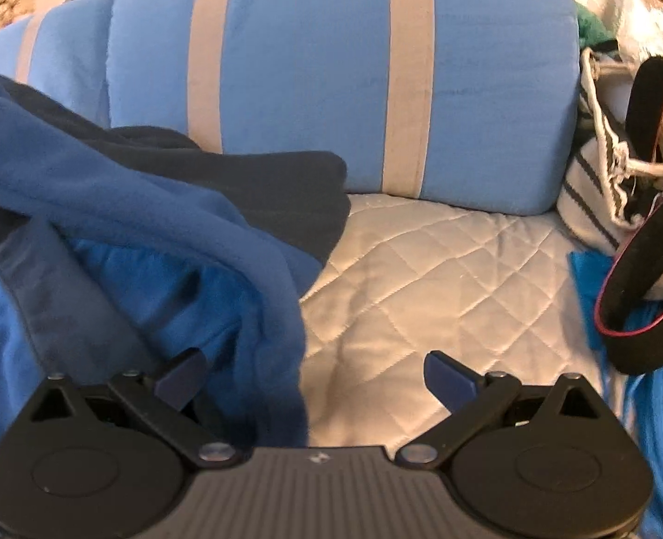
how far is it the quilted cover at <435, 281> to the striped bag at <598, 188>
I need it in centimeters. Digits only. 22.0
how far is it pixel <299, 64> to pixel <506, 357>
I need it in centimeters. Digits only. 33.1
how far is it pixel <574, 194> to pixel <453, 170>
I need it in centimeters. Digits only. 14.7
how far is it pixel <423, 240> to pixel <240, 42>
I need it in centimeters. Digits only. 28.5
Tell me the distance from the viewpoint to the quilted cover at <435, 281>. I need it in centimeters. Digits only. 28.6
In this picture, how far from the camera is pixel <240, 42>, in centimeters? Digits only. 30.5
